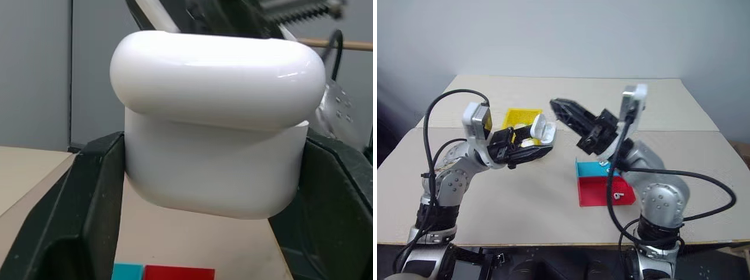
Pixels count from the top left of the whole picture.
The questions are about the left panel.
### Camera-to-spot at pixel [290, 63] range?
0.074 metres

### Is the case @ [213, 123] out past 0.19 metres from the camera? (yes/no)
no

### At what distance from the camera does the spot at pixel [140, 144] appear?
0.091 metres

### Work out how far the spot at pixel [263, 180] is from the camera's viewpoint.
0.089 metres

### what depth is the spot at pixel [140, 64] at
0.076 metres

